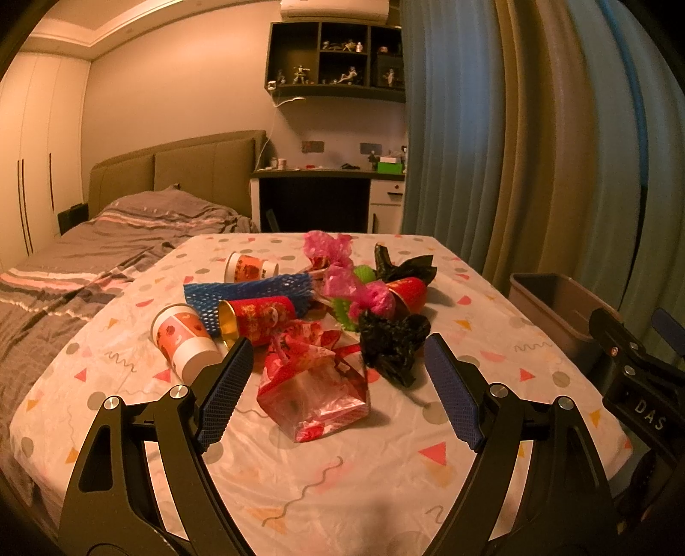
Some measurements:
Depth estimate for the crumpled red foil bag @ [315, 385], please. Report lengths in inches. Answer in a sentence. Looking through the camera, the crumpled red foil bag @ [315, 385] is about 8.6 inches away.
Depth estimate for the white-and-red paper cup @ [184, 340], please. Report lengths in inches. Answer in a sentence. Looking through the camera, the white-and-red paper cup @ [184, 340] is about 8.9 inches away.
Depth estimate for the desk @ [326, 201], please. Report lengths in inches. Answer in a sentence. Looking through the camera, the desk @ [326, 201] is about 67.9 inches away.
